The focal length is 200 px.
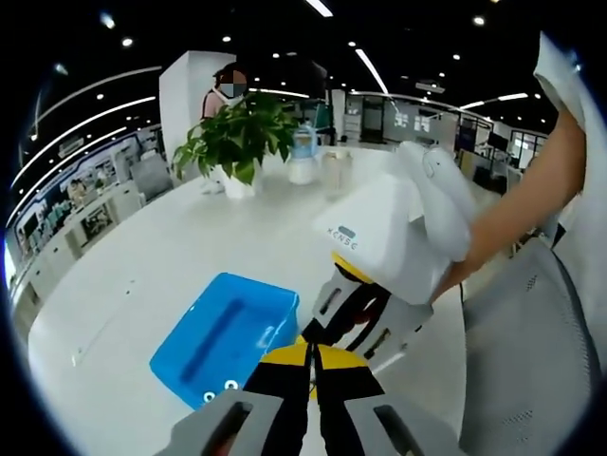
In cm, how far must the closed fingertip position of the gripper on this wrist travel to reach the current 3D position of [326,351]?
1.6

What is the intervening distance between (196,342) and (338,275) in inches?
7.94

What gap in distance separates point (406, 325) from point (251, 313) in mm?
216

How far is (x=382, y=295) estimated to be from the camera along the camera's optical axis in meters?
0.139

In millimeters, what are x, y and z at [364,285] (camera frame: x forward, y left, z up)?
(146, -38, -29)

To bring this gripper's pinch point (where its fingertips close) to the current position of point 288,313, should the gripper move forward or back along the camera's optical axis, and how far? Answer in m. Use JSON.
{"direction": "forward", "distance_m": 0.096}

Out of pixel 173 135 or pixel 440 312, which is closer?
pixel 440 312

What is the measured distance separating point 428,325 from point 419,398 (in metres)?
0.108

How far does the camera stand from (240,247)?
0.397 m

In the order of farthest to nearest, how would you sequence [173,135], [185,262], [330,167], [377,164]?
1. [173,135]
2. [377,164]
3. [330,167]
4. [185,262]

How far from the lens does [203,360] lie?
0.196 metres

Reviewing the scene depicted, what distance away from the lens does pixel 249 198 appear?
2.012 feet

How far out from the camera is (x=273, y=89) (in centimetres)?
407.1

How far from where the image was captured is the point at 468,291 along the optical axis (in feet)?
0.844

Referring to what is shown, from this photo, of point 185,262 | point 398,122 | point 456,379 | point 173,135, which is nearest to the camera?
point 456,379

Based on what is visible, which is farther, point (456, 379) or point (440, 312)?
point (440, 312)

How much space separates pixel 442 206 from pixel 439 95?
653.5 cm

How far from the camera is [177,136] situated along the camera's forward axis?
2.054 m

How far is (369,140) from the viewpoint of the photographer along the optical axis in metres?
5.158

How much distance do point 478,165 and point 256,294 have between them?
16.232ft

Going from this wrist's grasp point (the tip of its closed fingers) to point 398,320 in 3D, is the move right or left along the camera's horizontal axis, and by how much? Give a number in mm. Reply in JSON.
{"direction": "right", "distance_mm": 53}

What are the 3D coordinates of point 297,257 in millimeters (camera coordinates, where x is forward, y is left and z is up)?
(364, 32, -20)

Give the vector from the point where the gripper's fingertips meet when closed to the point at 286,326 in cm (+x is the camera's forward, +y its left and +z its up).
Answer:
(9.8, 3.5, -3.2)

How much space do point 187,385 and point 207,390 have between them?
0.029 meters

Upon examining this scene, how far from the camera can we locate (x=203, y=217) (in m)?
0.526

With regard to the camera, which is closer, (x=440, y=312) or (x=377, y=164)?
(x=440, y=312)

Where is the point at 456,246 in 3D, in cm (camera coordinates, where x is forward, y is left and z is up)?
(6.7, -5.8, 0.0)
